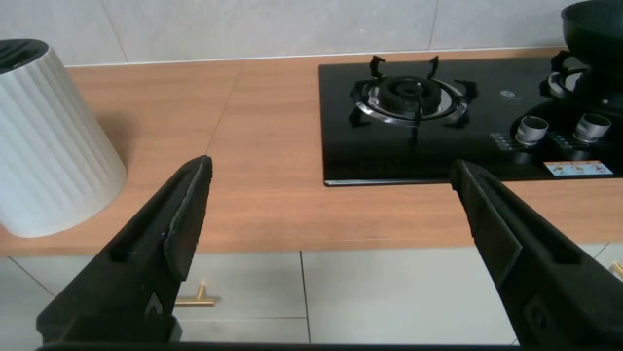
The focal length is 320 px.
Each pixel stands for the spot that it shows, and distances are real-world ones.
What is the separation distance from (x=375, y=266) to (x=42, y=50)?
0.47 m

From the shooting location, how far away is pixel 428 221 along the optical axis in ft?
1.29

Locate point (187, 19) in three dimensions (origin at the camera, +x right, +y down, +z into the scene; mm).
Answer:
(-300, -385, 797)

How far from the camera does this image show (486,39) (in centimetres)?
85.2

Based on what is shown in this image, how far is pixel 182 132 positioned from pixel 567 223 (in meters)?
0.57

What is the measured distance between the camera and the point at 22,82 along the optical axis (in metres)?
0.33

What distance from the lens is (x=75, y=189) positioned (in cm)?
40.8

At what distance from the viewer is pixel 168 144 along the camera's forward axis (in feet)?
1.70

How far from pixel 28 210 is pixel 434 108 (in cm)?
61.1

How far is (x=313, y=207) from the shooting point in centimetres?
41.1

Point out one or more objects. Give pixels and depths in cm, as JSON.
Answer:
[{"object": "holder", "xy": [49, 136], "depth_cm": 36.7}]

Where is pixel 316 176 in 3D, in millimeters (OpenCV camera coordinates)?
(12, 4, 452)

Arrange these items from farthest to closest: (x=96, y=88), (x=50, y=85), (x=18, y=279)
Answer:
(x=96, y=88) → (x=18, y=279) → (x=50, y=85)

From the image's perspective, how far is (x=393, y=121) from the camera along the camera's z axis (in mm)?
545

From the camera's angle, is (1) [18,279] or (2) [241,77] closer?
(1) [18,279]

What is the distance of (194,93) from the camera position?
0.65 m

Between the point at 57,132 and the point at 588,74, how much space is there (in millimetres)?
880

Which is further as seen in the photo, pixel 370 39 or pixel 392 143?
pixel 370 39
